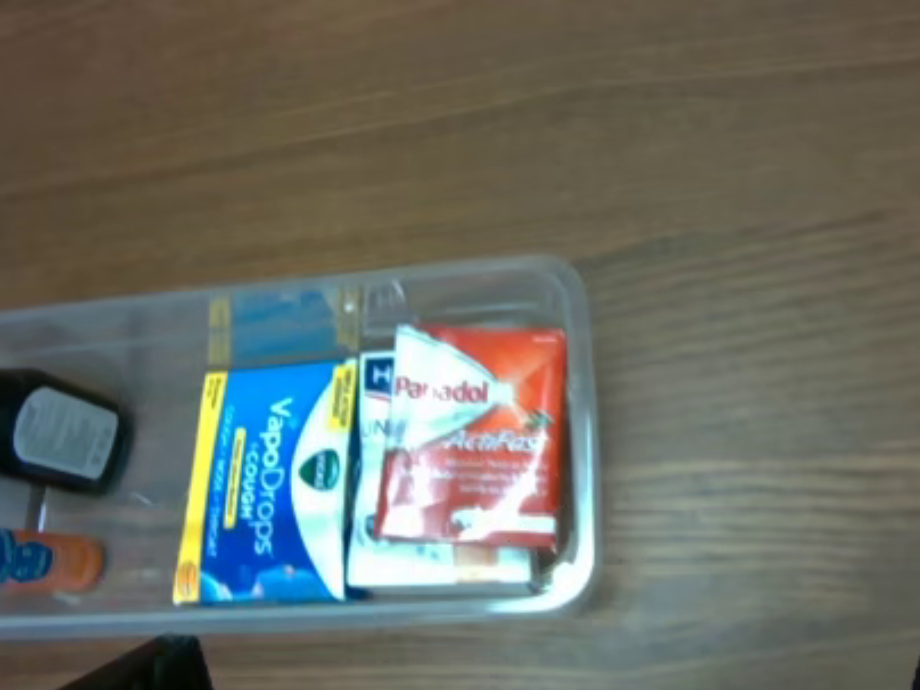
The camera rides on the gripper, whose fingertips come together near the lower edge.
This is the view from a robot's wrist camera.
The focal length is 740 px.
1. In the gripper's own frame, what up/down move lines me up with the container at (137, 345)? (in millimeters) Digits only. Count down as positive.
46
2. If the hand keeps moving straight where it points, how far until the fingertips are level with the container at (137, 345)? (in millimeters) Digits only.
254
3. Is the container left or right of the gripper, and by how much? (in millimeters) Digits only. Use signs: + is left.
196
